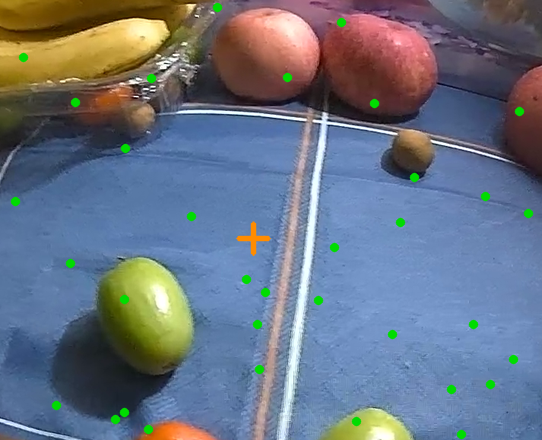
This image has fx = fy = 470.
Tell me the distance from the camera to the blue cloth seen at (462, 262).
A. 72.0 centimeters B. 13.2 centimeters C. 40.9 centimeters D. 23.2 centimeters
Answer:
D
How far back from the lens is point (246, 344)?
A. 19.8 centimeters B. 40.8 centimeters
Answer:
A
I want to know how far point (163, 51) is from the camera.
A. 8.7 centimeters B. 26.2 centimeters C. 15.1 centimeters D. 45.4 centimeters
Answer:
B
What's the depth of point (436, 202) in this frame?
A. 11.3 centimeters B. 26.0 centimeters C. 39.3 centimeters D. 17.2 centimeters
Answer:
B
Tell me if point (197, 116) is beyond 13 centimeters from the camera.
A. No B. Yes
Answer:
B
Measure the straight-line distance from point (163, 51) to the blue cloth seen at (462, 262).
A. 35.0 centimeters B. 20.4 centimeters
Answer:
B
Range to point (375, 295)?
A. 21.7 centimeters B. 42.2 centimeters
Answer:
A
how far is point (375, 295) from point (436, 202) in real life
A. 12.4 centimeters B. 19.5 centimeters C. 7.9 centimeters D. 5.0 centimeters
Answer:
C
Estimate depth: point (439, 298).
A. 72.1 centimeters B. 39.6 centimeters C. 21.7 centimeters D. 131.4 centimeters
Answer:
C
